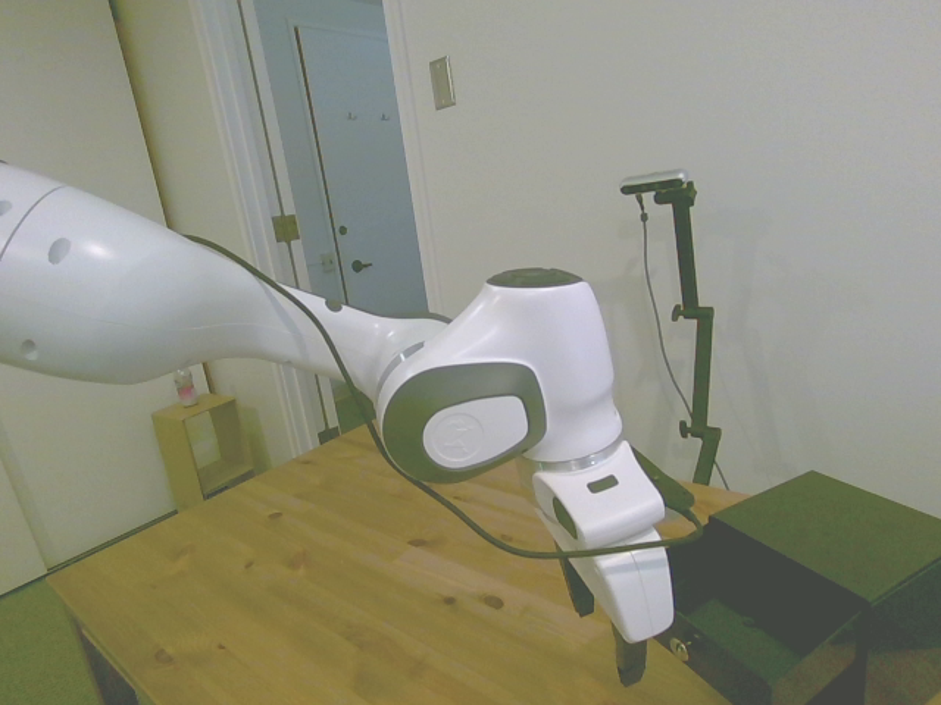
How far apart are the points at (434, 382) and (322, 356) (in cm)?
13.5
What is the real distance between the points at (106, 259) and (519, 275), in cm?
24.7
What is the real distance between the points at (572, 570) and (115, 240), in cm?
45.2
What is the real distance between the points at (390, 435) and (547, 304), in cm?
13.4
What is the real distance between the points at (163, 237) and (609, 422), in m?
0.32
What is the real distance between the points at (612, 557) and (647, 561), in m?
0.02
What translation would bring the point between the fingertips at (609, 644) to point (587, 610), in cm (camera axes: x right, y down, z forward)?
-1.3, -1.5, 3.6
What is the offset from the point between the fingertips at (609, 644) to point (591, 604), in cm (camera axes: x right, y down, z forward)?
-0.9, -2.1, 3.5
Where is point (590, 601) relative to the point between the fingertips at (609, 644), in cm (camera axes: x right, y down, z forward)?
-1.0, -2.4, 3.4
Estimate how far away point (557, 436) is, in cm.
40.8
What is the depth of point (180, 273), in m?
0.34
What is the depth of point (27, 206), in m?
0.30
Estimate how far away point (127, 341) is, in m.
0.32
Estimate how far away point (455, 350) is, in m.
0.38
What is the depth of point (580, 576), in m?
0.54
